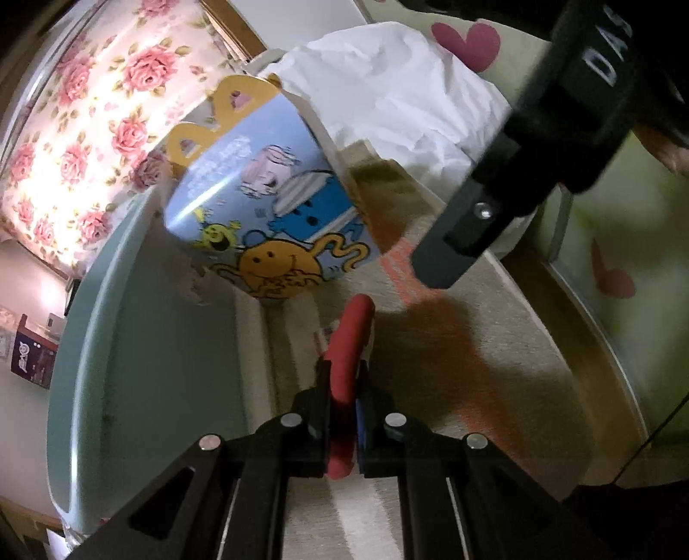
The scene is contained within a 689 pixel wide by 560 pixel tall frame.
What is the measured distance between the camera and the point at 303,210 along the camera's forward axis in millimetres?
170

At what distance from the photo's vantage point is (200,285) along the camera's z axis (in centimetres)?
23.0

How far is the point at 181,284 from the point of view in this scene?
19.9 centimetres

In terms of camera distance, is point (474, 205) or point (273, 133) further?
point (273, 133)

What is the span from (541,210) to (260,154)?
2.489 feet

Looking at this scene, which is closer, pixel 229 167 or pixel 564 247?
pixel 229 167

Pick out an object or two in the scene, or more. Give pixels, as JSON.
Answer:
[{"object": "red soft-looking handle", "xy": [353, 328]}]

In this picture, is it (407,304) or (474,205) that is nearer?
(474,205)

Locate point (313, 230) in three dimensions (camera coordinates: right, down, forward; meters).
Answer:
(-0.019, -0.049, 0.187)

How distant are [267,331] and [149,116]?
3.204 feet

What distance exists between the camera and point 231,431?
0.18 meters

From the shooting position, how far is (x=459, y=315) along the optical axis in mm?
172

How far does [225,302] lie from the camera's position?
0.859 feet

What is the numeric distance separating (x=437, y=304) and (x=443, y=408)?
75 mm

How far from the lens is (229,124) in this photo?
162 millimetres

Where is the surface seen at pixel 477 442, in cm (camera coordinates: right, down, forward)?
(4.2, 4.4, 6.4)

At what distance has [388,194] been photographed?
0.854 feet

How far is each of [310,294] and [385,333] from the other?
8.5 centimetres
